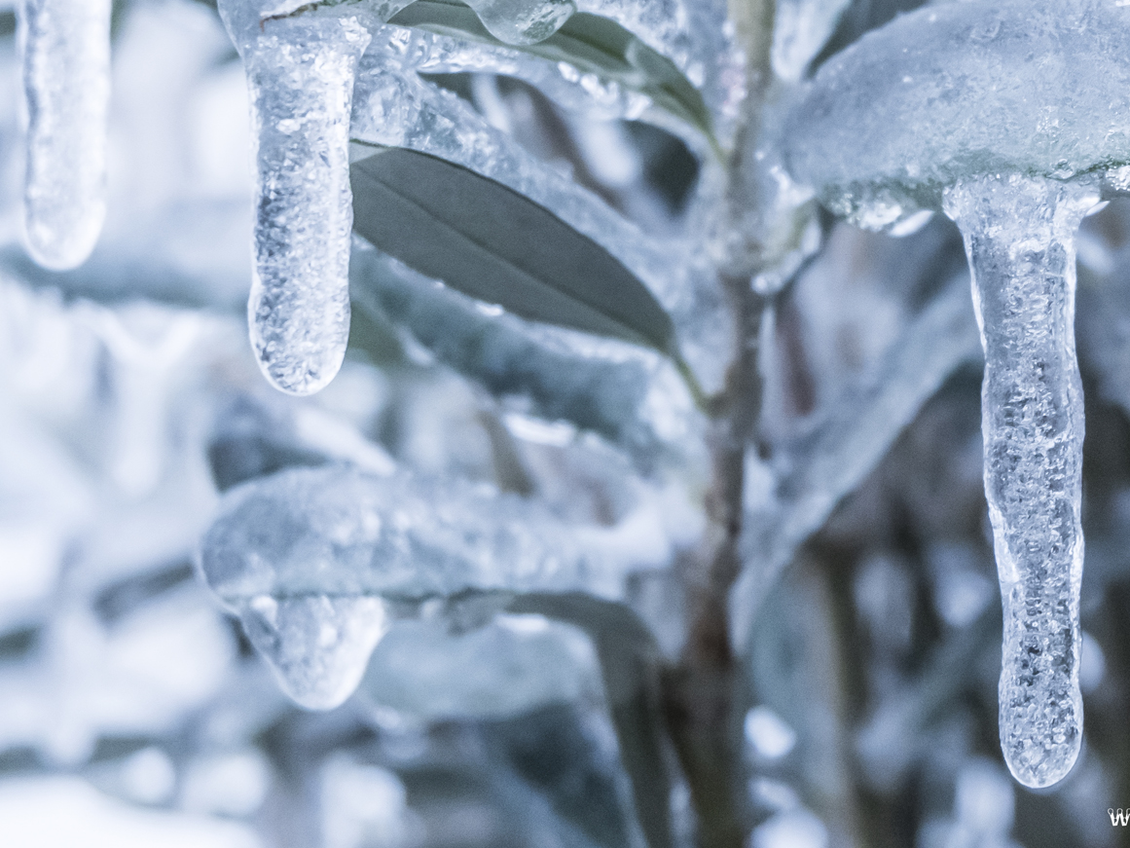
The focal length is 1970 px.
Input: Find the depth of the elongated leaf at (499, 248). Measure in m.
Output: Roughly 0.237 metres from the viewpoint.
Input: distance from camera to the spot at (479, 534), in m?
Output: It's about 0.246 metres away.
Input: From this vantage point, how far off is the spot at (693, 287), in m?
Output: That's 0.253 metres.
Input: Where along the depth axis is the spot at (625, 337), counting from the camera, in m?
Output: I'd estimate 0.253 metres.
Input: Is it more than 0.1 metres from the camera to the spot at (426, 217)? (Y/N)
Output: Y.
